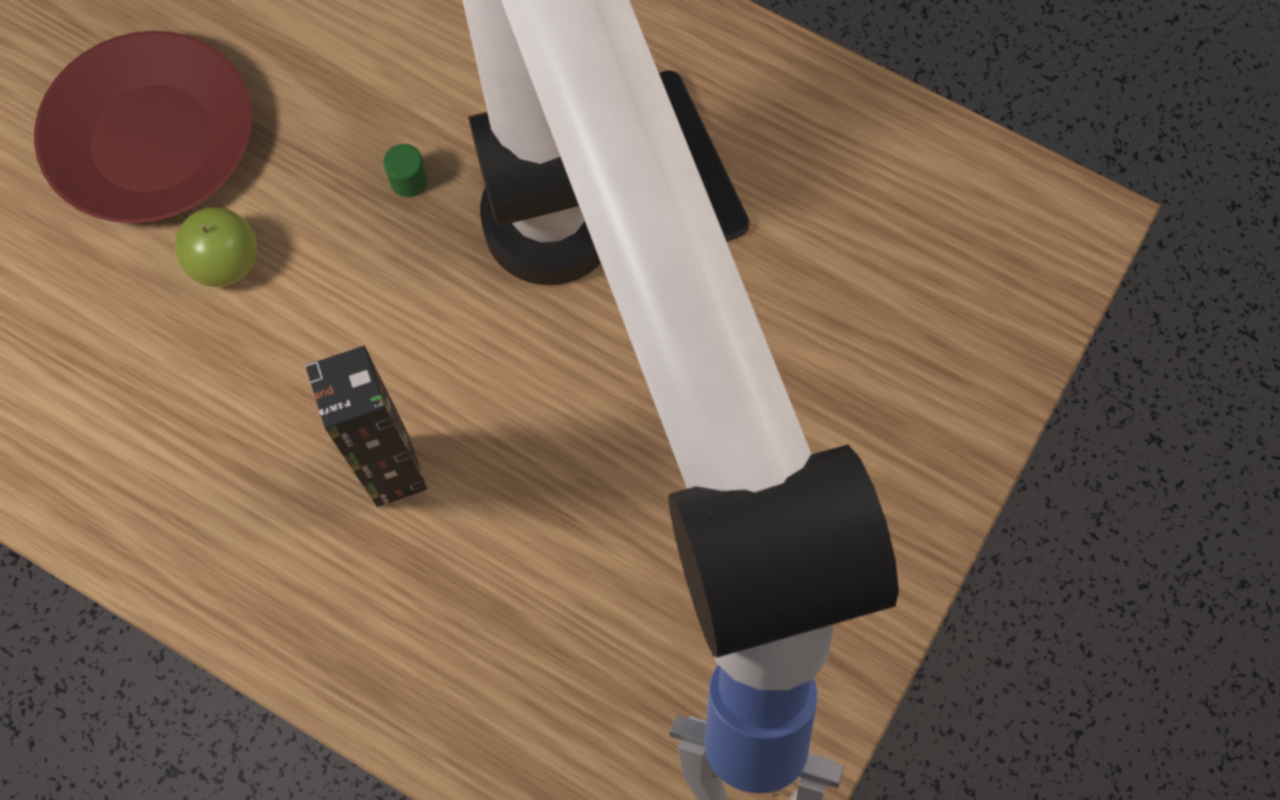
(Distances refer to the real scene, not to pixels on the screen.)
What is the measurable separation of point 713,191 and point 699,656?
359 millimetres

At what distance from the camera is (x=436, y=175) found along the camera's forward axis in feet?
3.818

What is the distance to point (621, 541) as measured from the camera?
3.508 ft

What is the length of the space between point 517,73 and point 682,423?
350 millimetres

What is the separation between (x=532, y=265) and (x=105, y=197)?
340 mm

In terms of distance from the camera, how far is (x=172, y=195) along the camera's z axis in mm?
1148

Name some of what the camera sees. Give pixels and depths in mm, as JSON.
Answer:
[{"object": "plate", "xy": [142, 126], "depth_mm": 1173}]

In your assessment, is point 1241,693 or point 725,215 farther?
point 1241,693

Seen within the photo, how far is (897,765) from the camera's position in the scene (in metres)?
1.615

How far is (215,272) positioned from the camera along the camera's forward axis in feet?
3.586

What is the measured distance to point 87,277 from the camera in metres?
1.136

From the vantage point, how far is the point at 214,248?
108.6 cm

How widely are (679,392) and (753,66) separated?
583 millimetres

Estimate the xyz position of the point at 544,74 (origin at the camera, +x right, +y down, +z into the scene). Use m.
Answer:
(-0.047, -0.159, 0.723)

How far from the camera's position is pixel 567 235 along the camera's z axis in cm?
110.6

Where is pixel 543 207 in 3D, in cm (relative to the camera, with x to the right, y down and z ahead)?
(-6.7, -13.4, 102.9)

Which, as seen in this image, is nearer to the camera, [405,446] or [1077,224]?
[405,446]

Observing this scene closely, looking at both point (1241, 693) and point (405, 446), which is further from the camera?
point (1241, 693)
